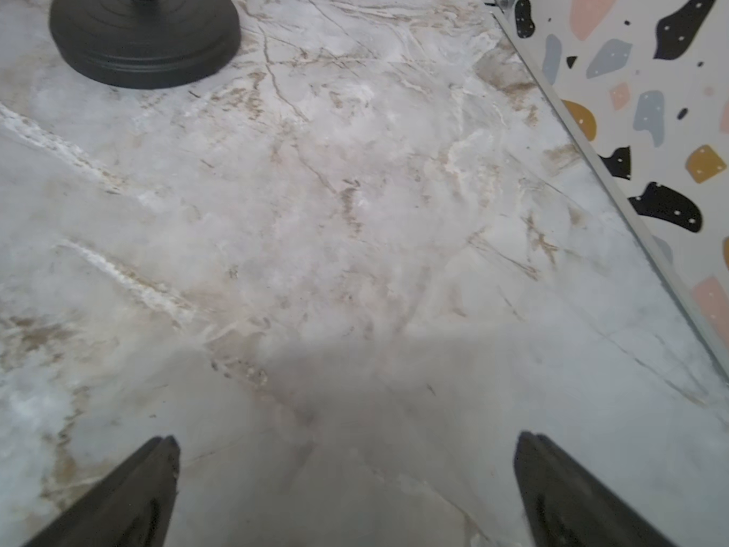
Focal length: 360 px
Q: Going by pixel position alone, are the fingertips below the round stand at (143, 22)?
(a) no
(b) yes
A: b
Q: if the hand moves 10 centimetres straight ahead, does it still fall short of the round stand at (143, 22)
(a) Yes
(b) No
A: a
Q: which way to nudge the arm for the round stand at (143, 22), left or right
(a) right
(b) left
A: b
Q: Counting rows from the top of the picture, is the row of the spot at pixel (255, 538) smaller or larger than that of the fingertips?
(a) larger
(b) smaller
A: a
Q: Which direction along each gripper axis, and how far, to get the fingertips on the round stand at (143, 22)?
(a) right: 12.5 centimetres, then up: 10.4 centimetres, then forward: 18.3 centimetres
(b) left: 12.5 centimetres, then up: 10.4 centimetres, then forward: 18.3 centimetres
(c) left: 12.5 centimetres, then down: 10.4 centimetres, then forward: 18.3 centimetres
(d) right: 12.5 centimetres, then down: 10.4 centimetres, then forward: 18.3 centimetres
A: b
